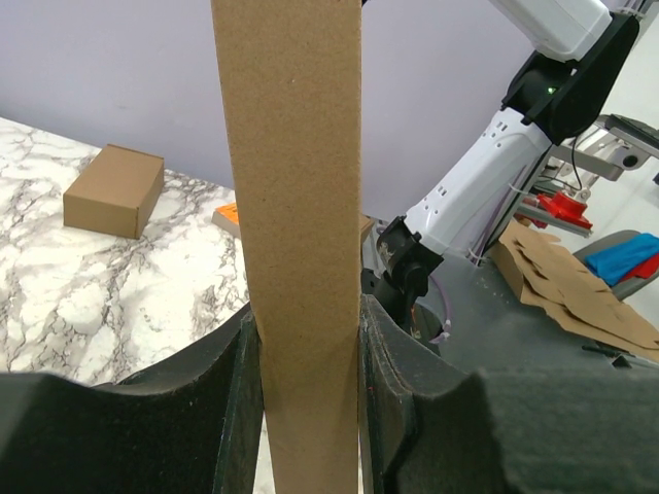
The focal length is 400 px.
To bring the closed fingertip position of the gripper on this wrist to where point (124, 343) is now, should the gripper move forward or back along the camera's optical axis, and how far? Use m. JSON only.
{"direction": "forward", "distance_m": 0.280}

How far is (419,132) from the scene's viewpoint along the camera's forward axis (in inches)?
30.68

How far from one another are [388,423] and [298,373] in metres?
0.052

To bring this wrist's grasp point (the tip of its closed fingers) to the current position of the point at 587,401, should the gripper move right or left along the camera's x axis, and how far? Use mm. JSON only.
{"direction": "right", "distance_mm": 28}

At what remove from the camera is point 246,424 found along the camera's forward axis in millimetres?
102

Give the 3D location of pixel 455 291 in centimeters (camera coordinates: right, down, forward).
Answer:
(23.1, 7.4, 76.2)

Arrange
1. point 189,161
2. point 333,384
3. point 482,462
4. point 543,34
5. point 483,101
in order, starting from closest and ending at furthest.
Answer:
point 482,462
point 333,384
point 543,34
point 483,101
point 189,161

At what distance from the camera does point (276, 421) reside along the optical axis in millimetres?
129

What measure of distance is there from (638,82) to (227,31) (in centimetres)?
293.1

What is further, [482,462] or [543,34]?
[543,34]

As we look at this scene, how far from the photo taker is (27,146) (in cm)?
66.6

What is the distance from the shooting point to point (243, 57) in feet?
0.274

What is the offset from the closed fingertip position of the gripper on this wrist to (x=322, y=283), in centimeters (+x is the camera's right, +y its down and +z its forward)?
(0.4, -1.0, -4.1)

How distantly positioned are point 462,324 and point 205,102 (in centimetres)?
61.2

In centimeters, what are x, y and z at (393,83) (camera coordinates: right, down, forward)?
(11.0, -30.7, 73.2)

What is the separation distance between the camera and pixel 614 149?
30.93 inches

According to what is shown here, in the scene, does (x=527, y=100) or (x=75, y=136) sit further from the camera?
(x=75, y=136)

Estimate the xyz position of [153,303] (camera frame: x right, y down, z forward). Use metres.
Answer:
(-0.219, 0.062, 0.490)

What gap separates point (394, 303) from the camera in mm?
583

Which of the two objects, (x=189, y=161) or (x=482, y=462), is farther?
(x=189, y=161)

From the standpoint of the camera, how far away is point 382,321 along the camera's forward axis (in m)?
0.112

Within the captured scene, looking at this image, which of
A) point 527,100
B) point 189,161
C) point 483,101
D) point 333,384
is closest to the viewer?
point 333,384

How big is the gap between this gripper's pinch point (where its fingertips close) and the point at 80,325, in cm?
38.9

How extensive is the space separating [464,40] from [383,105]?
17.3 centimetres

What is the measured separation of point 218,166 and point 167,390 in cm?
80.6

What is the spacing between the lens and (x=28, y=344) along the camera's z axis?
15.40 inches

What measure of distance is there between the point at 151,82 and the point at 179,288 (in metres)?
0.432
